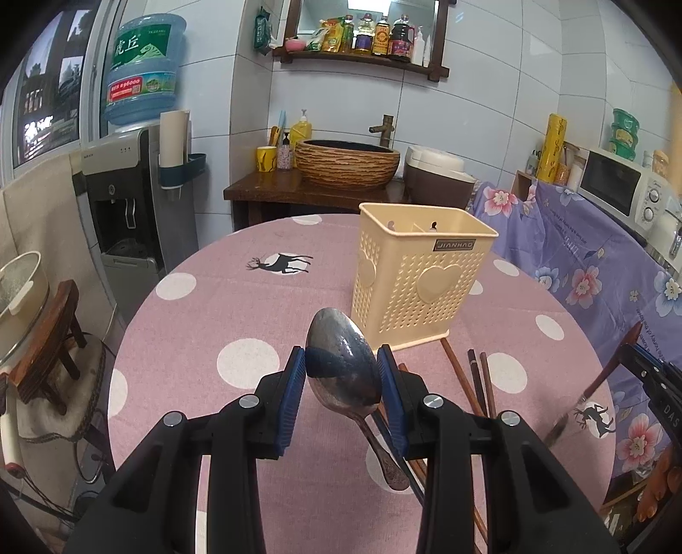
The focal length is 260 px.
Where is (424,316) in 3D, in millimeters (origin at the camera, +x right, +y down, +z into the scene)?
(93, 34, 286)

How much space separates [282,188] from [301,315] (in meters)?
0.60

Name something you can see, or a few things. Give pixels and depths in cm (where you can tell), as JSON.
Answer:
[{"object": "steel spoon", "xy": [343, 367], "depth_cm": 10.3}, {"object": "pink dotted bench", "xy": [205, 324], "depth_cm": 30.0}, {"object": "cream perforated holder", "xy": [422, 286], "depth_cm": 24.9}, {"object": "water dispenser", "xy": [128, 200]}]

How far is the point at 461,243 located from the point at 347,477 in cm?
23.5

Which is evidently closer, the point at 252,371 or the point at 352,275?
the point at 252,371

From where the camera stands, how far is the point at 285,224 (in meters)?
0.56

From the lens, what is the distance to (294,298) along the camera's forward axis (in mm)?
363

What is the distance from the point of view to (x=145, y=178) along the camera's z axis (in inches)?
21.32

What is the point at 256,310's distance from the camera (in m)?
0.34

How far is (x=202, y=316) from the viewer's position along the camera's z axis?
0.31m

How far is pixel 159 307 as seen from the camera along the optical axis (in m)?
0.31

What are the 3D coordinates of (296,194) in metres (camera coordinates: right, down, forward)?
(-0.143, -0.287, 0.780)

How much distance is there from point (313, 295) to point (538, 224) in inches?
37.73

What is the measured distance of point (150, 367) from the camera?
230 mm

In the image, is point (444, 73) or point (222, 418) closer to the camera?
point (222, 418)

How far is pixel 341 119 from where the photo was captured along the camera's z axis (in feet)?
3.33

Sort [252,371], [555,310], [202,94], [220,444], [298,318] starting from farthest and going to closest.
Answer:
[202,94] > [555,310] > [298,318] > [252,371] > [220,444]

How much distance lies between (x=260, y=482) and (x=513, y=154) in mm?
1549
